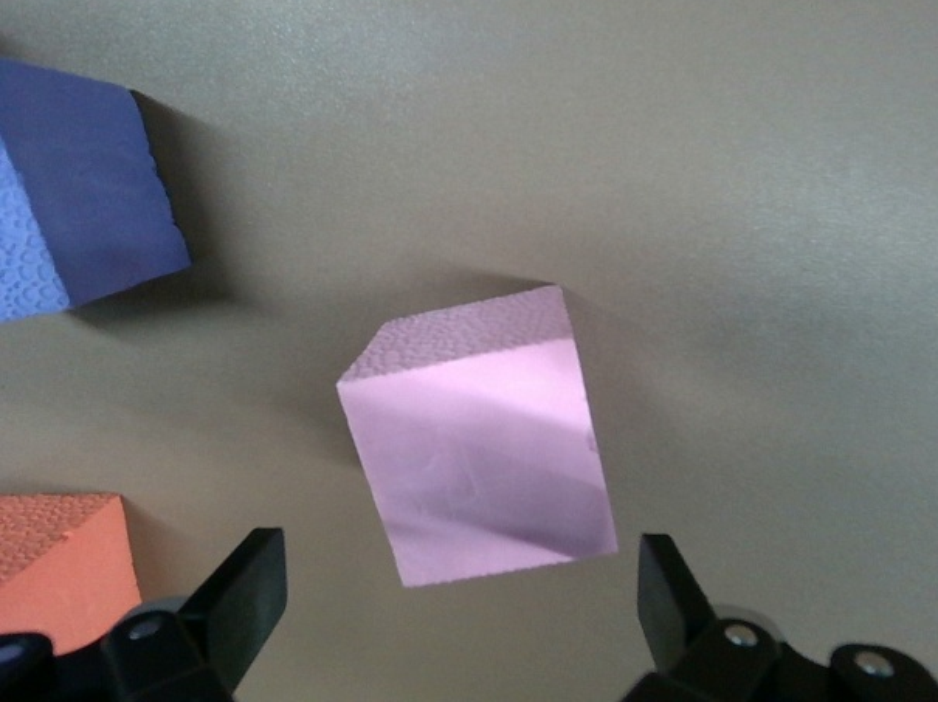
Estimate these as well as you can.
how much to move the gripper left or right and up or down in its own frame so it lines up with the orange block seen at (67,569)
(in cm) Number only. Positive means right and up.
[-14.0, -2.2]
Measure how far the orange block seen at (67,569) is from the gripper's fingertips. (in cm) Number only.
14.7
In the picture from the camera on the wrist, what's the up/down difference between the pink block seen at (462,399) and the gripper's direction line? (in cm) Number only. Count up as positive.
4.8
